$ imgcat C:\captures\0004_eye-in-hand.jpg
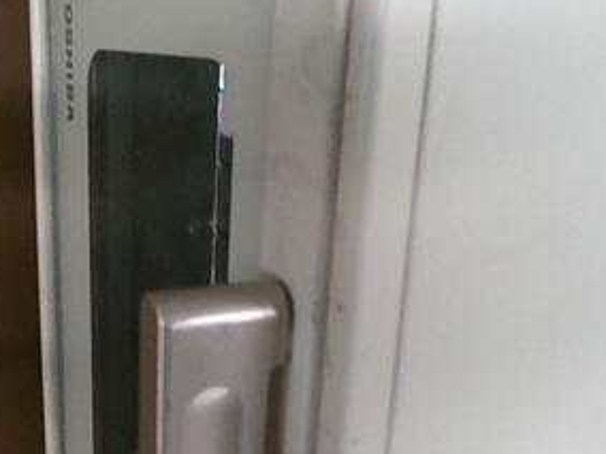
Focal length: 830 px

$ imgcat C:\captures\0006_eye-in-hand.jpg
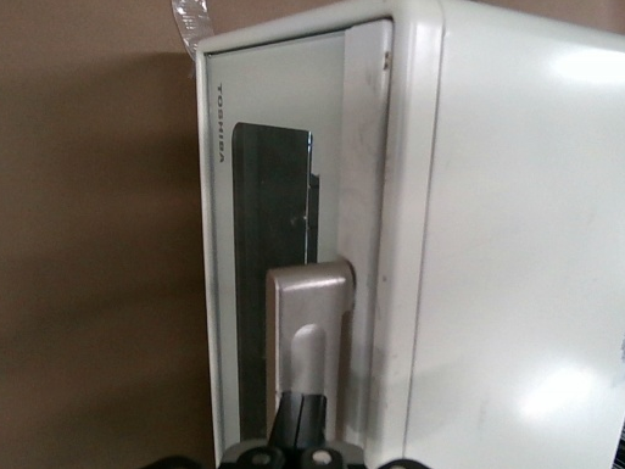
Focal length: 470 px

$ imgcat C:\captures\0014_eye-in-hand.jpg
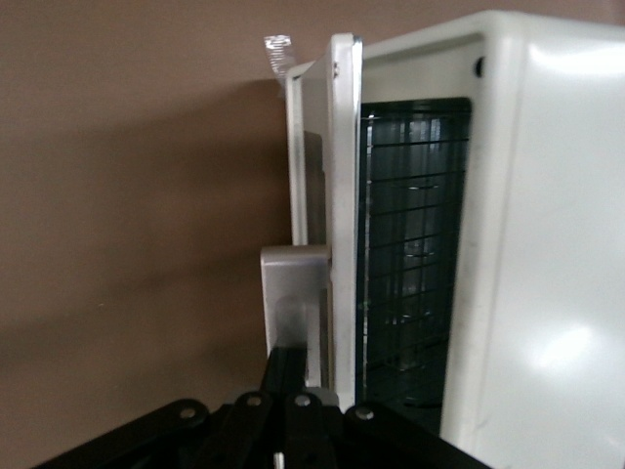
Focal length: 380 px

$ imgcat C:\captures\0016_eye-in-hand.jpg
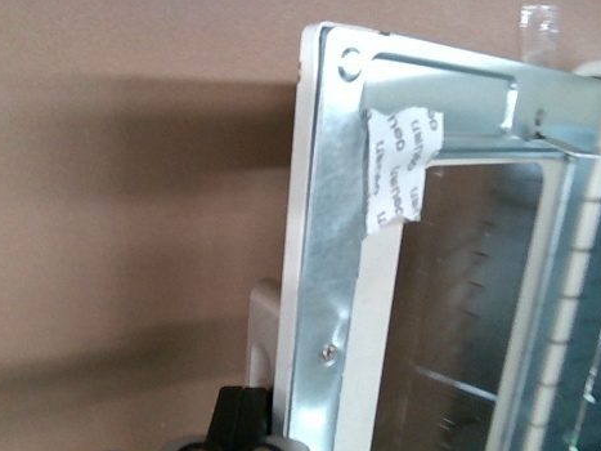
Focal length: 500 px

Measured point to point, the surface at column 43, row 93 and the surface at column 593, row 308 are twenty-four centimetres apart.
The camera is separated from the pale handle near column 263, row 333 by fifteen centimetres.
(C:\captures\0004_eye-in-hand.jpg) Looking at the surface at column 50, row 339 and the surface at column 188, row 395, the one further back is the surface at column 50, row 339.
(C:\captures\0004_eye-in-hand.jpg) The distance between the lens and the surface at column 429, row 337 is sixteen centimetres.
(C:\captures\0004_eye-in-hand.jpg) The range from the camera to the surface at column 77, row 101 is twenty-six centimetres.
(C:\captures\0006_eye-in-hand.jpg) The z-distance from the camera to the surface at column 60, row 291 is twenty-nine centimetres.
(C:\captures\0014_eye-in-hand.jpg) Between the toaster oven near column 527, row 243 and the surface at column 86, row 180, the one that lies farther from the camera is the surface at column 86, row 180.
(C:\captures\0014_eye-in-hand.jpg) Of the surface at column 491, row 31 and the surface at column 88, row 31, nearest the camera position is the surface at column 491, row 31.
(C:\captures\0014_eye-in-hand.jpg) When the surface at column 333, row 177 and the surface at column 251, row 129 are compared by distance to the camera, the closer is the surface at column 333, row 177.
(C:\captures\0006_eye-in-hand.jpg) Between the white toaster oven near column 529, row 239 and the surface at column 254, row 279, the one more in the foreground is the white toaster oven near column 529, row 239.
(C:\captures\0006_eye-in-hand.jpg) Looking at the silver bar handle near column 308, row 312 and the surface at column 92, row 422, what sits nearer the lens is the silver bar handle near column 308, row 312.
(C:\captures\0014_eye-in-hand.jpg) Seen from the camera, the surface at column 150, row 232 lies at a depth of twenty-eight centimetres.
